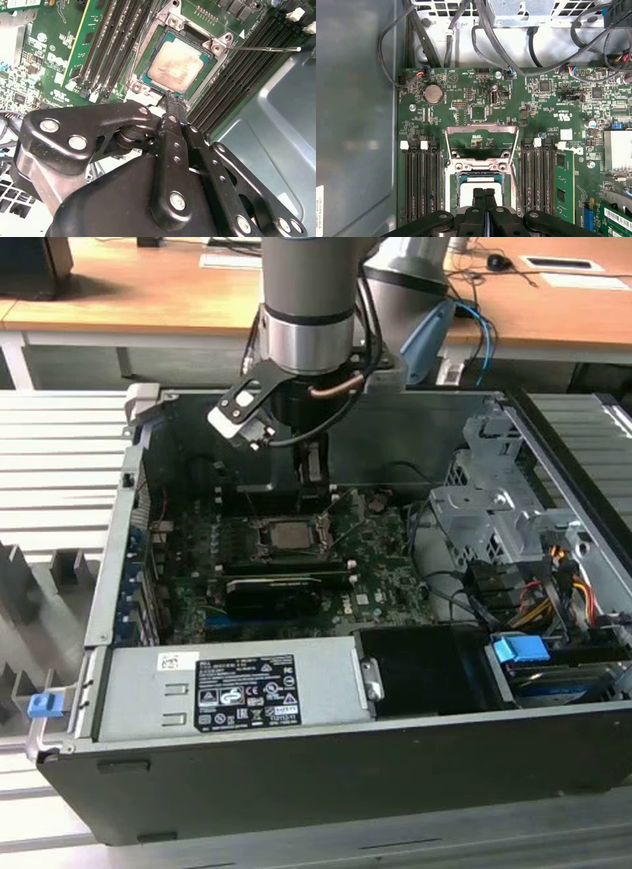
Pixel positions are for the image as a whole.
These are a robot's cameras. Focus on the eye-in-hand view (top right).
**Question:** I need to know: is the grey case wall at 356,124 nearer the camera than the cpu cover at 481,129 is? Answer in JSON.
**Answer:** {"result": true}

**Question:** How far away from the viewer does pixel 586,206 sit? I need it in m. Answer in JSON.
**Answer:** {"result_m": 0.207}

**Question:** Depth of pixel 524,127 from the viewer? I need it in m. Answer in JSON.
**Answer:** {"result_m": 0.214}

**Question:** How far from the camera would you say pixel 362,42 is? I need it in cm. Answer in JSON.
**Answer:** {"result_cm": 15.2}

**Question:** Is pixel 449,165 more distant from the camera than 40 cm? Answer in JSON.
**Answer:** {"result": false}

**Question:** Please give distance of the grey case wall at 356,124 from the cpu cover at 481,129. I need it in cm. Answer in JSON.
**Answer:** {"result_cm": 11.6}

